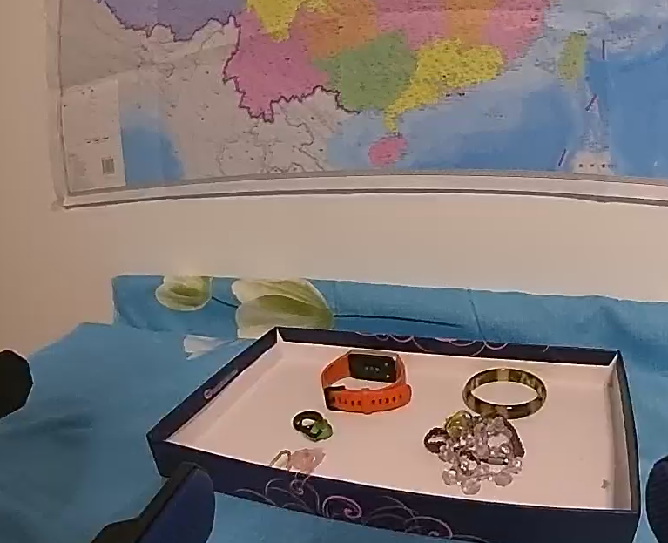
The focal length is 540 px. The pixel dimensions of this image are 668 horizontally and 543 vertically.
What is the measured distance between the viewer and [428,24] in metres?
0.438

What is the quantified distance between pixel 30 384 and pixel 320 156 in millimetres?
406

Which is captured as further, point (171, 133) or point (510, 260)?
point (171, 133)

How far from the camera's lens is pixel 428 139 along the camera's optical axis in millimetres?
470

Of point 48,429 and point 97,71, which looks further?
point 97,71

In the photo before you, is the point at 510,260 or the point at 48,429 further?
the point at 510,260

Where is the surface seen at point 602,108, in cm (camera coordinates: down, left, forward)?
(-14.3, -21.9, 39.5)

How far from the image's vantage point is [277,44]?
0.508 metres

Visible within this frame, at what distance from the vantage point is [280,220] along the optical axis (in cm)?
56.1

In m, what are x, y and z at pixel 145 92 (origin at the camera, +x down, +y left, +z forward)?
(-0.217, 0.235, 0.599)

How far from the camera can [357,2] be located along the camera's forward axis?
45.9cm

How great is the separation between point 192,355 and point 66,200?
38.0 cm

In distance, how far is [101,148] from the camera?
2.149ft

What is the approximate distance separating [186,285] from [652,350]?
50.1 centimetres

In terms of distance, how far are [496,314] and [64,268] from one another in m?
0.638

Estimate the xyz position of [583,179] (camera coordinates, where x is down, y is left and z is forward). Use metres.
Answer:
(-0.082, -0.211, 0.420)

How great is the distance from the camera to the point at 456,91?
0.446 m

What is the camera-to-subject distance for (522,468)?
0.295 m

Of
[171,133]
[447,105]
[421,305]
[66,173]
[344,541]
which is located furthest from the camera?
[66,173]

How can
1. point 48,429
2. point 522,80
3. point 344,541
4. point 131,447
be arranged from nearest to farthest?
point 344,541 → point 131,447 → point 48,429 → point 522,80

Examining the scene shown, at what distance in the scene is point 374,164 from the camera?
1.641 ft

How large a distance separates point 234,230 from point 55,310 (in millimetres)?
421

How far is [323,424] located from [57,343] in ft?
1.266
